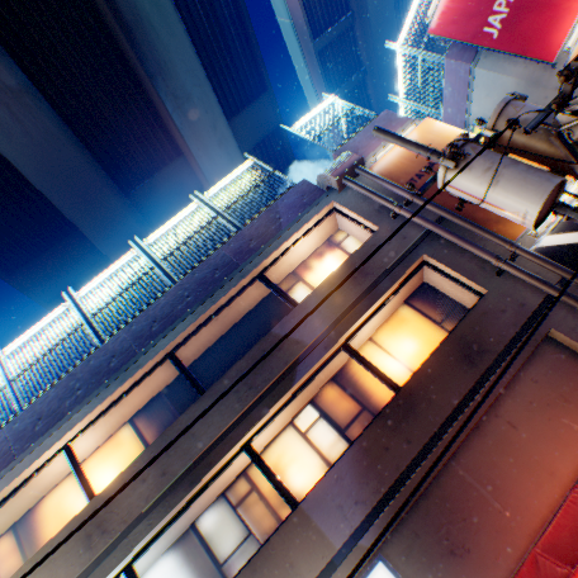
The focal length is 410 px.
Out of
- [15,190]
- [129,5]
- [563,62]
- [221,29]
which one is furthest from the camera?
[221,29]

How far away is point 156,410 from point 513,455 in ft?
25.4

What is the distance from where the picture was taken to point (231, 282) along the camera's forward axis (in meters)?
10.2

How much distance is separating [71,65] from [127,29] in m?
2.92

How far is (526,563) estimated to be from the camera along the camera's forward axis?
220 inches

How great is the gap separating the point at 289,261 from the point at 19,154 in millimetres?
13314

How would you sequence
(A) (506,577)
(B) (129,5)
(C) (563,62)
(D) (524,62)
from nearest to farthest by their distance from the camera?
(A) (506,577) → (C) (563,62) → (D) (524,62) → (B) (129,5)

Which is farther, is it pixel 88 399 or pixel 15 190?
pixel 15 190

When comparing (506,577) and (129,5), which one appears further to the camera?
(129,5)

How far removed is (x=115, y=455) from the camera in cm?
968

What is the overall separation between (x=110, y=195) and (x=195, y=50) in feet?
28.1

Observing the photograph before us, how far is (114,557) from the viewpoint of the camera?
749 cm

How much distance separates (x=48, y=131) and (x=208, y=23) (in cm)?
960

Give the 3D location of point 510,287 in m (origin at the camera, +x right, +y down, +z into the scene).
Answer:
(4.63, -0.04, 8.11)

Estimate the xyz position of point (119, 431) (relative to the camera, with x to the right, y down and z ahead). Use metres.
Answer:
(-3.95, 3.36, 9.99)

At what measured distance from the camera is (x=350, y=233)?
448 inches

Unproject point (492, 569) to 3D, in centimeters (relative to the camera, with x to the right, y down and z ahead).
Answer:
(314, 431, 604)

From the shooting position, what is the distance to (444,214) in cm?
919

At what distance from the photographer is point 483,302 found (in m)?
8.10

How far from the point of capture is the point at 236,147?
23.6 meters

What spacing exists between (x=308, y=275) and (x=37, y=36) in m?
15.3

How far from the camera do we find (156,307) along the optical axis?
412 inches

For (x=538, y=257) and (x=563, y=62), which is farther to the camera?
(x=563, y=62)
